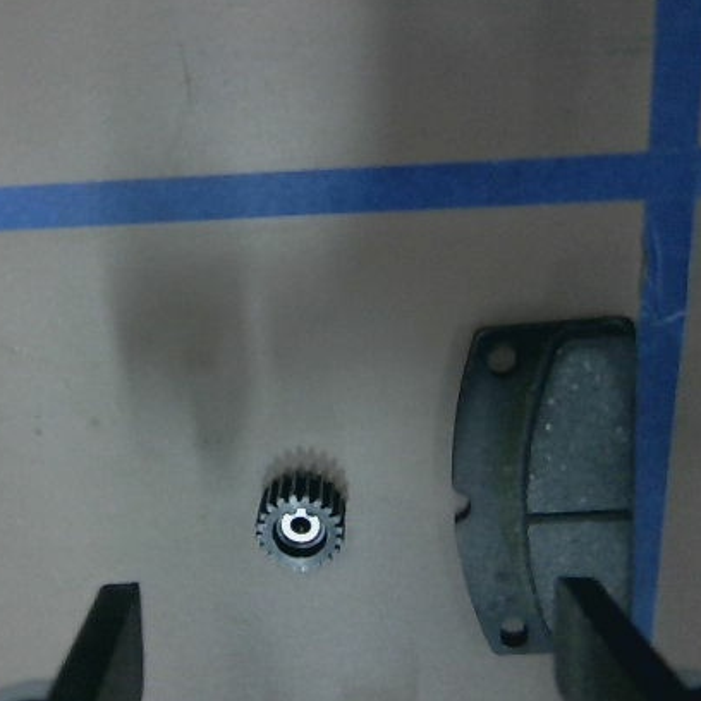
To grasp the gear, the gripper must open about 2 cm.
